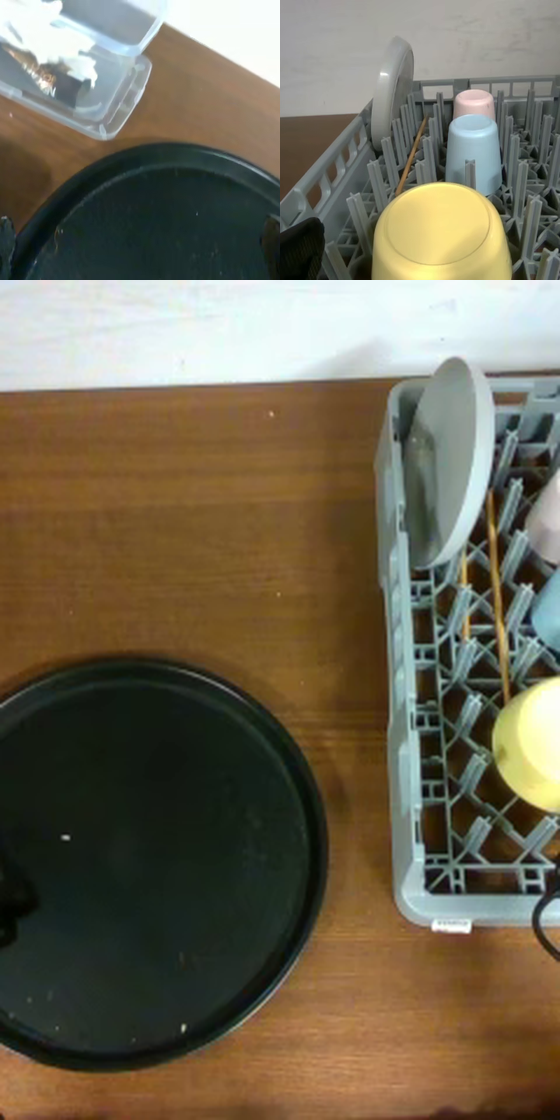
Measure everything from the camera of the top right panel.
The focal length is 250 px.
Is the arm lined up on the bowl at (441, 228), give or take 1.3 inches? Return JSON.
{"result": false}

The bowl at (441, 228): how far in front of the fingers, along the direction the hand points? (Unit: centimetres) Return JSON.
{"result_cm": 6.8}

